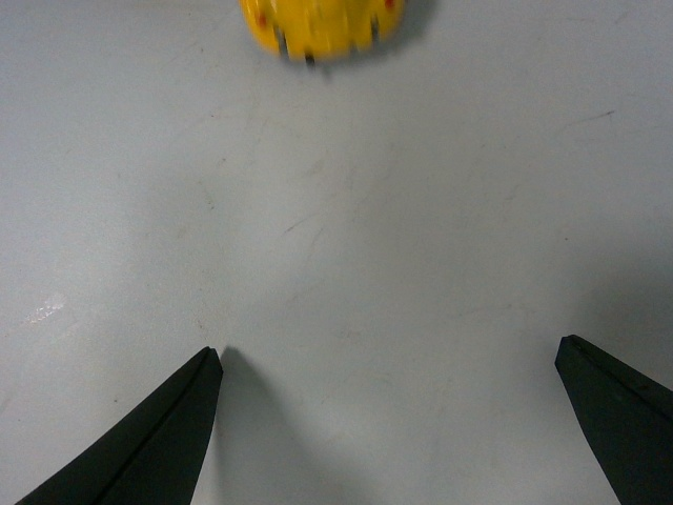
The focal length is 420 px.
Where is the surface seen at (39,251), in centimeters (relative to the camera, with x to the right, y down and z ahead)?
(-7.8, -0.1, 10.9)

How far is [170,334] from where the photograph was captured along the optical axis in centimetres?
10.6

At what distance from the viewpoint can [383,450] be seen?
10.4 cm

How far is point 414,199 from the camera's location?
0.116 metres

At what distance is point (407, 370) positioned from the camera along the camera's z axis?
0.349ft

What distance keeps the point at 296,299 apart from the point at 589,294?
0.257 ft

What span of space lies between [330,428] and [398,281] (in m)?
0.041

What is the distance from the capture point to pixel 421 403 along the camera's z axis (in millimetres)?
106

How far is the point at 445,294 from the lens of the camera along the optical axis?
112mm

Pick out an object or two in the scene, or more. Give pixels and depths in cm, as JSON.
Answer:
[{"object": "toy", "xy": [321, 25], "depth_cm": 10.7}]

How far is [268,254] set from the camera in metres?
0.109

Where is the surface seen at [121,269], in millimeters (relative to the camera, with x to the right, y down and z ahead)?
(-56, 3, 108)

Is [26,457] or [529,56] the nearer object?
[26,457]

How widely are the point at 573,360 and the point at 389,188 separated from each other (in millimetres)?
61

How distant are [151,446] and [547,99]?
13.3cm

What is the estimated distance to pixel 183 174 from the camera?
112mm
